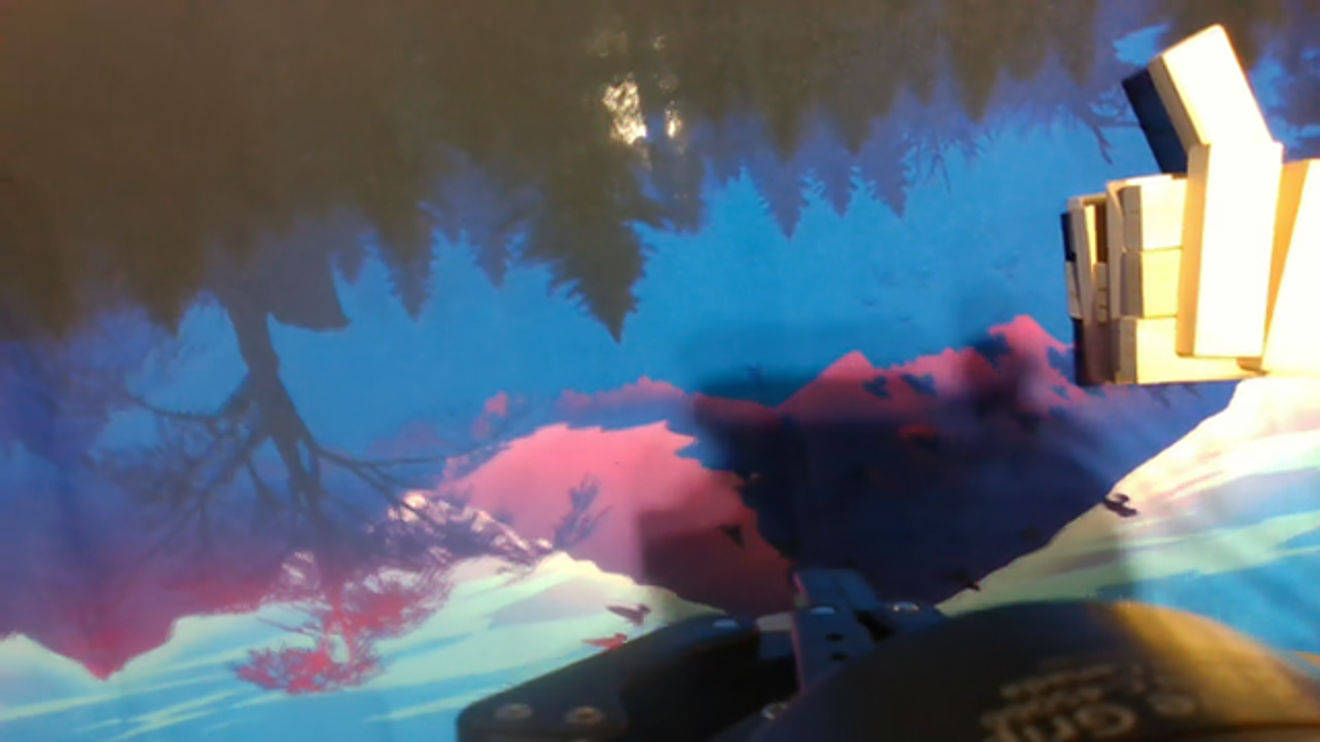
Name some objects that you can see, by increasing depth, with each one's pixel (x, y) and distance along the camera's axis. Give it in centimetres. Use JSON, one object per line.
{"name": "wooden block", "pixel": [1232, 188], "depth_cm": 32.4}
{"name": "wooden block", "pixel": [1151, 211], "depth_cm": 33.9}
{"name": "wooden block", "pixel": [1151, 277], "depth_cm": 34.4}
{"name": "wooden block", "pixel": [1147, 353], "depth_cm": 35.1}
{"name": "wooden block", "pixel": [1201, 85], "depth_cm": 36.1}
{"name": "wooden block", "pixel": [1085, 213], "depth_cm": 38.5}
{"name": "wooden block", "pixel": [1104, 332], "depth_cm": 39.0}
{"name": "wooden block", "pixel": [1162, 137], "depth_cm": 40.6}

